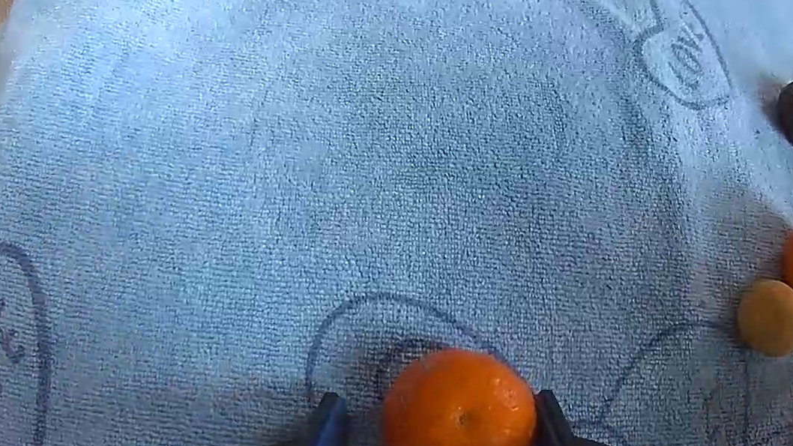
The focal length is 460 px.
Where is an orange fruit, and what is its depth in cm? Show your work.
Location: (456, 411)
Edge pixels: (383, 428), (534, 428)
Apparent size = 534 - 383 = 151 px
True size: about 3.7 cm
Distance = focal length * true size / apparent size = 460 * 3.7 / 151 = 11.3 cm
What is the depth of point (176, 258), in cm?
12.1
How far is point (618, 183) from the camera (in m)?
0.149
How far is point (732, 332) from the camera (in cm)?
13.9
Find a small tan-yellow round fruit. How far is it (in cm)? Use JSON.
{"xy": [769, 309], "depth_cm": 12.3}
